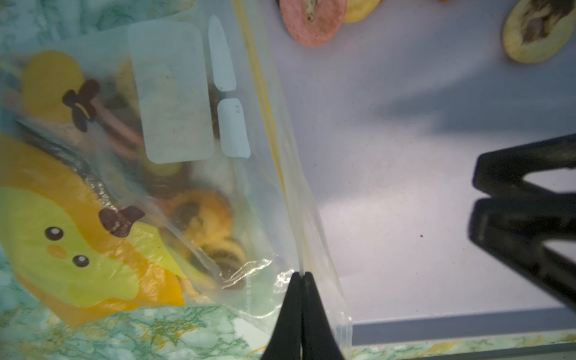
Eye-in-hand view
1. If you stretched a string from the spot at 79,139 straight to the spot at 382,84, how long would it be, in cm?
16.6
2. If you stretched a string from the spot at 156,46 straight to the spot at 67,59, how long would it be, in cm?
4.6
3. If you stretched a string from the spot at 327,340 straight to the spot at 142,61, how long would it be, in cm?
14.0
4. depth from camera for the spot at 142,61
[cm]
10.3
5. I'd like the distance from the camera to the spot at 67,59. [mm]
102
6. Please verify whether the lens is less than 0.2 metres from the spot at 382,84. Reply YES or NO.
YES.
